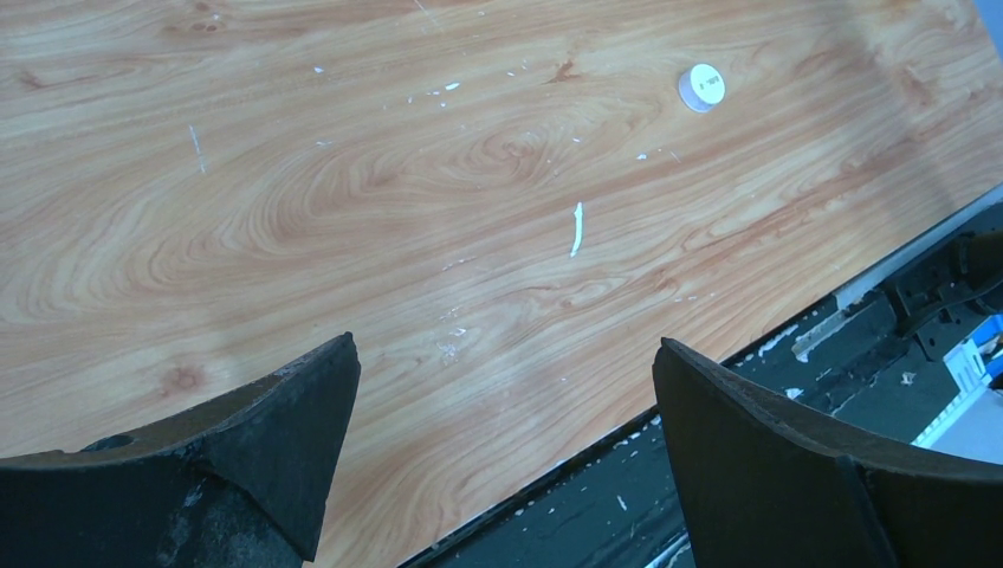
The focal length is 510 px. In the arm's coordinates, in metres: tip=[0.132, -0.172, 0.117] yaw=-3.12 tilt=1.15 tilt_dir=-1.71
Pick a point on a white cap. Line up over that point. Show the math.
White cap: at (701, 83)
Spot straight below the gripper: (429, 373)
Offset right in the picture ~ 0.170 m
Offset up in the picture ~ 0.195 m
Picture right, in the arm's axes = (cos(yaw), sin(yaw)) = (cos(-3.12), sin(-3.12)) = (-1.000, -0.022)
Picture up, in the arm's axes = (-sin(yaw), cos(yaw)) = (0.022, -1.000)
Move = offset right * picture right + offset up * picture up = 0.170 * (-1.000, -0.022) + 0.195 * (0.022, -1.000) = (-0.166, -0.199) m
New position = tip + move = (0.132, -0.172) + (-0.166, -0.199) = (-0.034, -0.371) m
Length of the move = sqrt((-0.166)**2 + (-0.199)**2) = 0.259 m
Lined up to begin with (within 0.02 m)? 0.259 >= 0.02, so no
